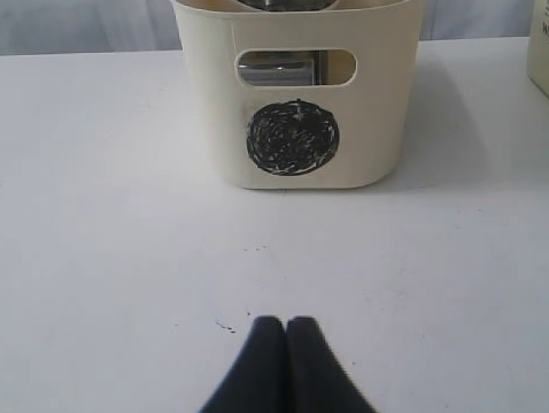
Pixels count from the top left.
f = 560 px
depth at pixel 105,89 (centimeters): 62
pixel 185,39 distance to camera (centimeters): 38
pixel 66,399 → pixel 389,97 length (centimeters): 28
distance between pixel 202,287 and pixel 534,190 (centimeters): 26
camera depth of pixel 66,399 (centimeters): 29
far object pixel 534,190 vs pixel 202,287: pixel 534,190
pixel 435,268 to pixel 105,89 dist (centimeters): 42
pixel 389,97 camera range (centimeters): 39
